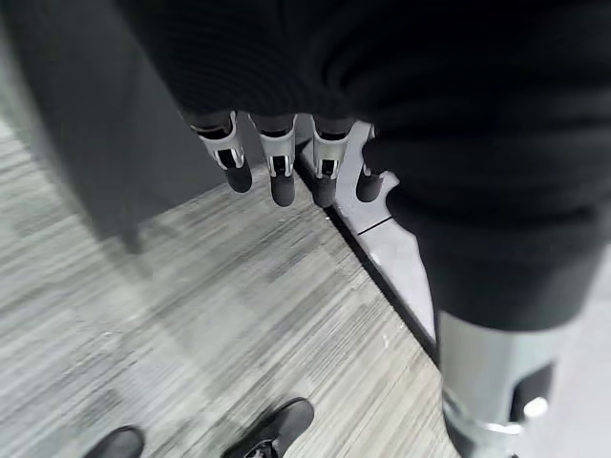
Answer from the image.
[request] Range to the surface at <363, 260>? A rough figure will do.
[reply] It's 77 cm away.
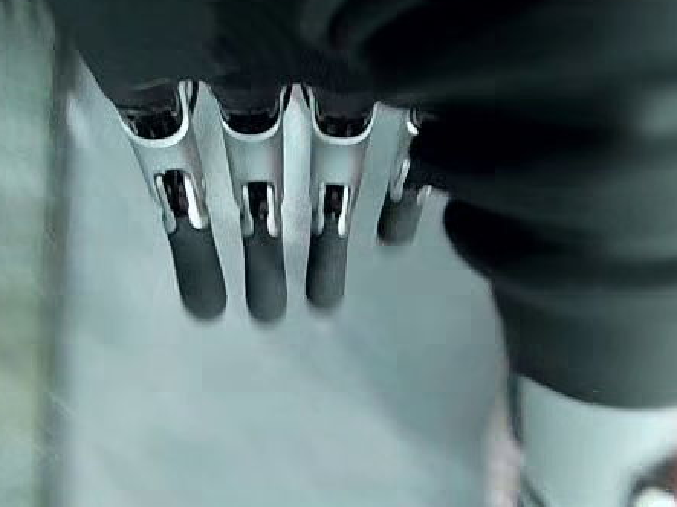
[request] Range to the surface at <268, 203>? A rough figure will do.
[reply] It's 16 cm away.
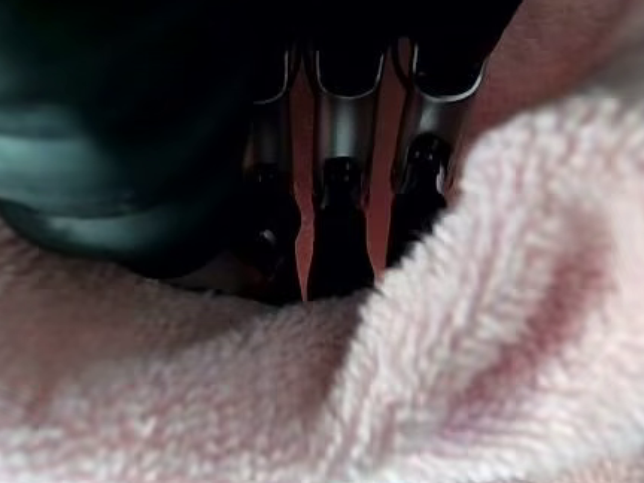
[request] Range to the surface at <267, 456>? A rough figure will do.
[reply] It's 8 cm away.
